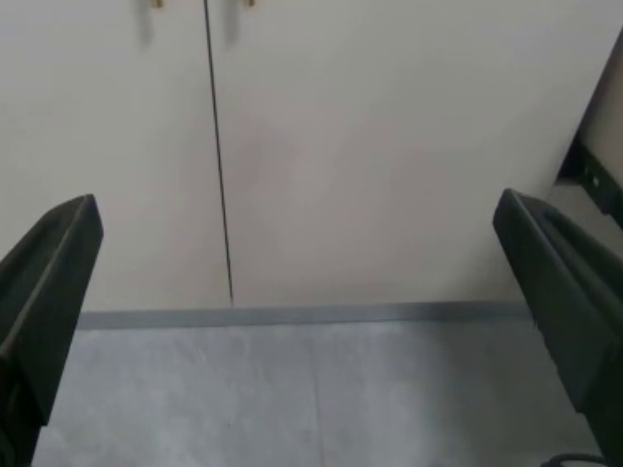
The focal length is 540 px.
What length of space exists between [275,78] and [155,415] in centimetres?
53.0

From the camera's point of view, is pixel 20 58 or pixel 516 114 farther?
pixel 516 114

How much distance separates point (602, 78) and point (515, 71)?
119 mm

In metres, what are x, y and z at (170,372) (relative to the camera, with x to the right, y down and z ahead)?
(-0.227, 0.222, 0.833)

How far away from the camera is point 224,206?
659mm

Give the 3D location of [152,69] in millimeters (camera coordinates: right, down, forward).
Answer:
(-161, -165, 523)

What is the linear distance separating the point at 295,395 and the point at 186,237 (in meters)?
0.309

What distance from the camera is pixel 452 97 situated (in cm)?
58.9

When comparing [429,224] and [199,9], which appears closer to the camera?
[199,9]

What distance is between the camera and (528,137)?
63.7 cm

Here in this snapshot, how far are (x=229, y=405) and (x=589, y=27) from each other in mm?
663

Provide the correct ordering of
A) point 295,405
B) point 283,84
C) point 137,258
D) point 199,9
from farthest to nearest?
point 295,405 > point 137,258 > point 283,84 > point 199,9

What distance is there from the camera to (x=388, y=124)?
0.603 m

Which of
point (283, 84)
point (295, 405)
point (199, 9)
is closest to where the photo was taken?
point (199, 9)

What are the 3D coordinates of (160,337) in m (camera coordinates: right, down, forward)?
(-0.255, 0.176, 0.876)

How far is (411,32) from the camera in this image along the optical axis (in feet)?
1.746

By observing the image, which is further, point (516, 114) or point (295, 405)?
point (295, 405)

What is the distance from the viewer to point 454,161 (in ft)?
2.132

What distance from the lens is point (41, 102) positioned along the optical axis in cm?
53.1

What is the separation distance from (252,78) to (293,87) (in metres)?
0.044

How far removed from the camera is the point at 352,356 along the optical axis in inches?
34.50

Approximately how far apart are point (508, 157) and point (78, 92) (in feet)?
1.618

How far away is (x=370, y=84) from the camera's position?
0.566m
